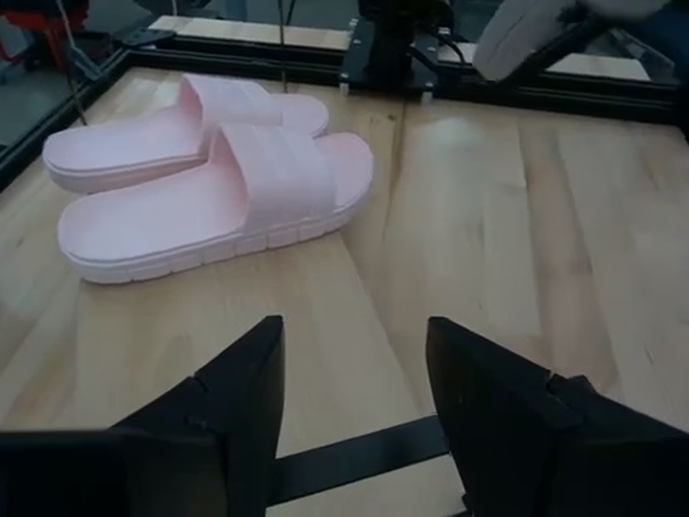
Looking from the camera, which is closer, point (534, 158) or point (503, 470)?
point (503, 470)

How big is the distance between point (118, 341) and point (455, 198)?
14.01 inches

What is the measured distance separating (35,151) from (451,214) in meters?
0.469

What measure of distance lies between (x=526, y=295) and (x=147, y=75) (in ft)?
1.916

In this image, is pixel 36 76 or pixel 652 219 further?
pixel 36 76

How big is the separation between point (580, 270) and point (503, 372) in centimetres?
41.2

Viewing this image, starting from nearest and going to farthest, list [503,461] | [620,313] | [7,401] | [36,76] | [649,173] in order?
[503,461] < [7,401] < [620,313] < [649,173] < [36,76]

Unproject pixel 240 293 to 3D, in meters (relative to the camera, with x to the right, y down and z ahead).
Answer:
(-0.075, 0.025, 0.329)

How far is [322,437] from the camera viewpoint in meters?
0.262

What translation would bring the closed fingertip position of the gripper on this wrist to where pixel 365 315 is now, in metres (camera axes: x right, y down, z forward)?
(0.011, 0.019, 0.213)

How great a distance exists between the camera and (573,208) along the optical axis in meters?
0.502

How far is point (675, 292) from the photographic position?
0.431 metres

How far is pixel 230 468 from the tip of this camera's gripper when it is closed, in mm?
52

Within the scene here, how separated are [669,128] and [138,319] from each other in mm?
680

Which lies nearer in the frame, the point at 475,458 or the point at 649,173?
the point at 475,458

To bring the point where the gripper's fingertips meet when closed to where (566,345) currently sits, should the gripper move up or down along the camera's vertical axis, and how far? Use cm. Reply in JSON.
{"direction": "down", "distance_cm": 5.0}

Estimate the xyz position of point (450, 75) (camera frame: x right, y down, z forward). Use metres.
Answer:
(0.142, -0.249, 0.641)

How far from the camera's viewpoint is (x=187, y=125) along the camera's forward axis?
0.420 meters

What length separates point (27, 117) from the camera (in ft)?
7.543

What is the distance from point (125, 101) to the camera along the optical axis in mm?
601

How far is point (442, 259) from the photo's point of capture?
1.442 feet

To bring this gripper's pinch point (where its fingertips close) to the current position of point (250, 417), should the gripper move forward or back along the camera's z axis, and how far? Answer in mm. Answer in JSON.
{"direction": "back", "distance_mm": 39}

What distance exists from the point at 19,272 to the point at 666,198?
25.85 inches

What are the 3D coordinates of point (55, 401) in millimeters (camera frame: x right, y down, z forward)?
(-206, 102, 315)

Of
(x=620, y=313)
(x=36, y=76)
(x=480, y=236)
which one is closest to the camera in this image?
(x=620, y=313)

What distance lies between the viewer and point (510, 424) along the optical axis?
7.1 centimetres

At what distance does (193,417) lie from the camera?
0.061m
